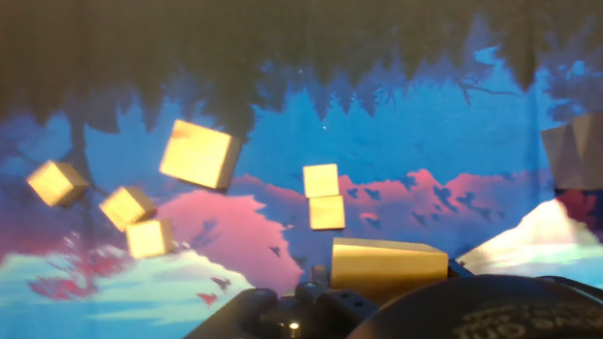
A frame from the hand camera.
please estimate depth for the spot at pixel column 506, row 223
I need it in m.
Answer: 0.418
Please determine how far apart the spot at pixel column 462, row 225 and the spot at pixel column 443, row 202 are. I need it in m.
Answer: 0.028
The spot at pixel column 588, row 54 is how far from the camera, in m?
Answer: 0.415
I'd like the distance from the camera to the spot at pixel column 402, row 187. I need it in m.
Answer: 0.423
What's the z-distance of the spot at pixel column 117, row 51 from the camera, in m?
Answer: 0.440
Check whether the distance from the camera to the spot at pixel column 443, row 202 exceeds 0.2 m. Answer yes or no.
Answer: Yes.
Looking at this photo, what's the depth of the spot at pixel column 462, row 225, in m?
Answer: 0.419
